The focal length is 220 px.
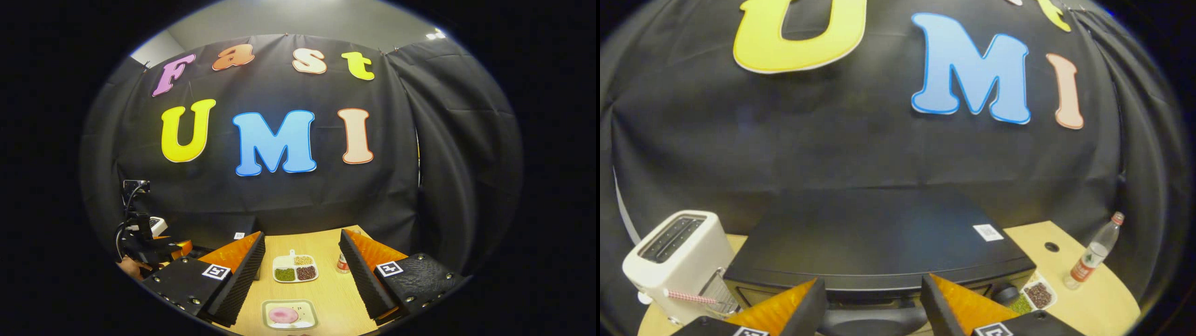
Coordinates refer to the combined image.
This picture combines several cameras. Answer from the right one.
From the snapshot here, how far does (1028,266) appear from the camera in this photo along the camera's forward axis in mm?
187

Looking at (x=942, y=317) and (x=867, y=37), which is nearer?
(x=942, y=317)

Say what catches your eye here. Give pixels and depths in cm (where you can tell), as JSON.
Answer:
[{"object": "bottle", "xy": [1094, 256]}, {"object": "black electric oven", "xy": [874, 235], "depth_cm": 23.7}, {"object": "white toaster", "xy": [678, 256]}]

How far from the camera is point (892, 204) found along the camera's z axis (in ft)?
1.087

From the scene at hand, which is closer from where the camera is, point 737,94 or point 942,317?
point 942,317

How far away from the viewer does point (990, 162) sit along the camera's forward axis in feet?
1.740

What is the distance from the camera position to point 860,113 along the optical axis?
42.0cm

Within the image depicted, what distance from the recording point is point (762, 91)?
0.348m

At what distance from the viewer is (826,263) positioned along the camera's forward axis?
0.579 feet

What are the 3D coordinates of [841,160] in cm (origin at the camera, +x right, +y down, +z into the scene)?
(-11.8, -1.8, 44.2)

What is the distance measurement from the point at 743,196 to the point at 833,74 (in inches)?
14.61

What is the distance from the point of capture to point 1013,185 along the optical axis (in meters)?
0.573

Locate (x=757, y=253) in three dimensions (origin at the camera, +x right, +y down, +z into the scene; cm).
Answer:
(-14.3, 9.8, 17.0)

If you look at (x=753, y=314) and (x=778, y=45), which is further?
(x=778, y=45)

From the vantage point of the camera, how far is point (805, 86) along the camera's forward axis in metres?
0.371

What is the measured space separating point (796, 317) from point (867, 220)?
0.650 feet

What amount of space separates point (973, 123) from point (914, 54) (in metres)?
0.221

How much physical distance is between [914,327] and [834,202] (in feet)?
0.765
